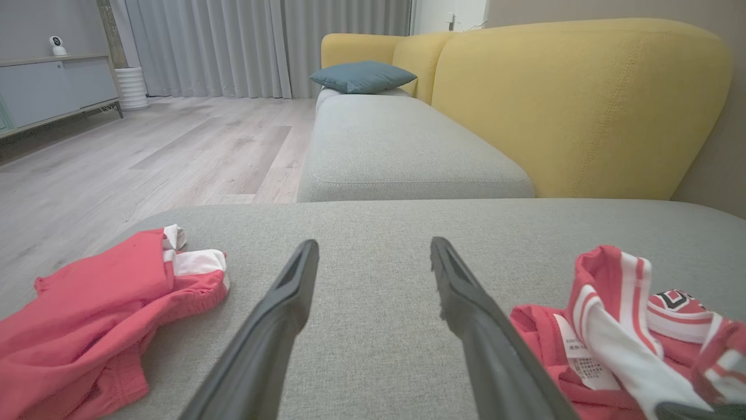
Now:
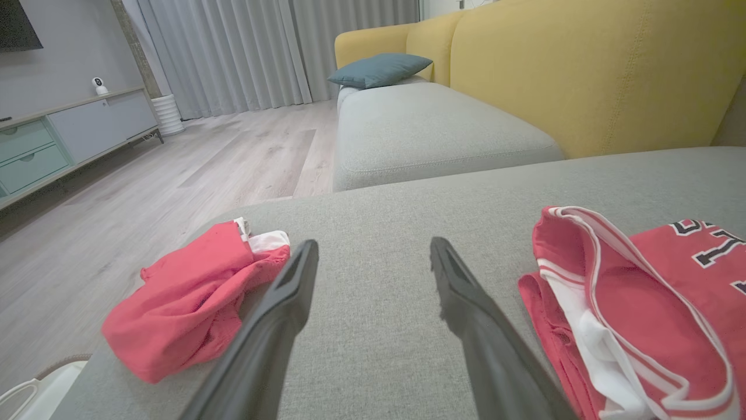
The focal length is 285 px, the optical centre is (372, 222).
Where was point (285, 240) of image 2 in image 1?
[220, 263]
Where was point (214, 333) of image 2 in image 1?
[103, 387]
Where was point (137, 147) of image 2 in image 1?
[91, 118]
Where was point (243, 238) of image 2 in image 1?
[167, 256]
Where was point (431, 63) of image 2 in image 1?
[415, 78]
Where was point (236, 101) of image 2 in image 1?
[211, 85]
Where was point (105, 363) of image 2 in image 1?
out of view
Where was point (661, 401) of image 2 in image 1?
out of view
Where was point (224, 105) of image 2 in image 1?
[197, 87]
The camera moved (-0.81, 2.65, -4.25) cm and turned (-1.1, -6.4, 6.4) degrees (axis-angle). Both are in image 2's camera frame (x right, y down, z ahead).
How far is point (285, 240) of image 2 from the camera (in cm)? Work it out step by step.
Same point in image 1: (220, 263)
Lens distortion: small
Corrected for the turn = (220, 263) rotated by (1.1, 6.4, -6.4) degrees = (264, 270)
Disparity in y = 270 − 240 = 30 px
Pixels from centre = 270 − 222 = 48 px
Depth = (focal length × move down − pixels from centre × move ahead) ÷ disparity = (285 × 2.65 − 48 × (-4.25)) ÷ 30 = (755.25 − (-204)) ÷ 30 = 959.25 ÷ 30 = 32.0 cm
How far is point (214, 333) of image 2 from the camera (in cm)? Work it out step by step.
Same point in image 1: (103, 387)
Lens distortion: too large to triangulate
Depth by eye ≈ 23.1 cm
